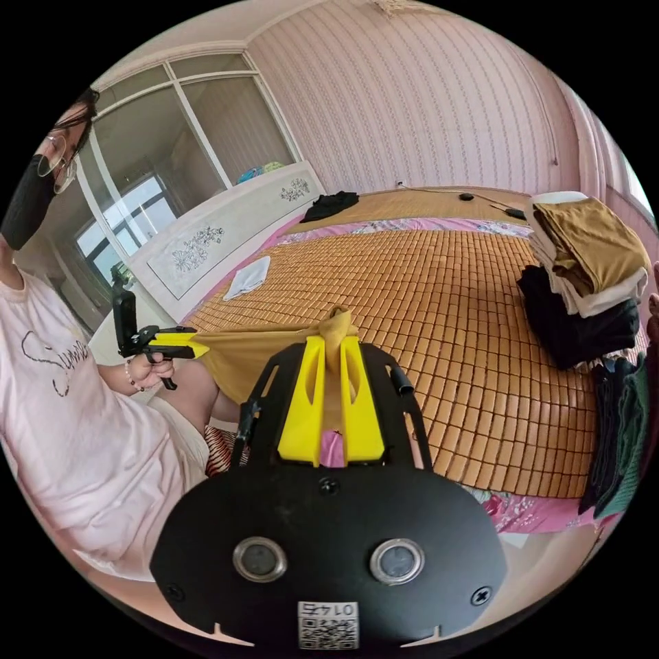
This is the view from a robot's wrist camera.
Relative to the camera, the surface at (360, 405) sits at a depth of 7.4 cm.
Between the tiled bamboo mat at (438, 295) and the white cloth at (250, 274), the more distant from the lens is the white cloth.
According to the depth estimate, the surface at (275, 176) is 123.2 cm from the camera.
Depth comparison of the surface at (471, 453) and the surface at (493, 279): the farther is the surface at (493, 279).
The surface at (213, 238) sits 103.5 cm from the camera.
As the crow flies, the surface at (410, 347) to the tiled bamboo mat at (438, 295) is 17.3 cm.
